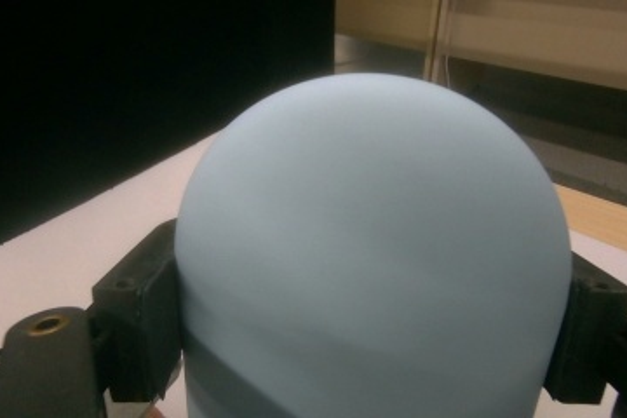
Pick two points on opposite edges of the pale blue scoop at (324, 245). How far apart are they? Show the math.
Real span: about 7.6 cm
Edges: (176, 245), (568, 245)
Span in the image = 568 - 176 = 392 px
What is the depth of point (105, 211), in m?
0.44
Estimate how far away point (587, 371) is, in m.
0.07
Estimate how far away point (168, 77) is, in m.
1.20
